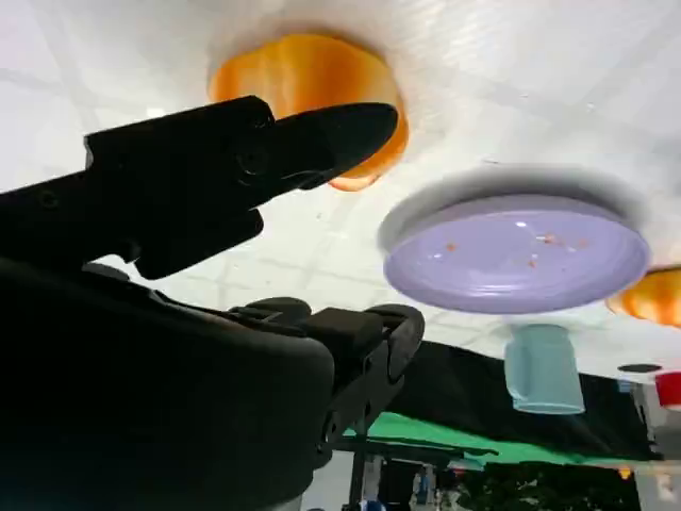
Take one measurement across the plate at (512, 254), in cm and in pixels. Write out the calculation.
Actual size ≈ 18.7 cm
Edges: (389, 254), (649, 254)
Size in the image = 649 - 389 = 260 px
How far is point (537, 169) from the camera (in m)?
0.259
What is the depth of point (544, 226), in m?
0.307
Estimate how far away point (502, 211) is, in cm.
25.5
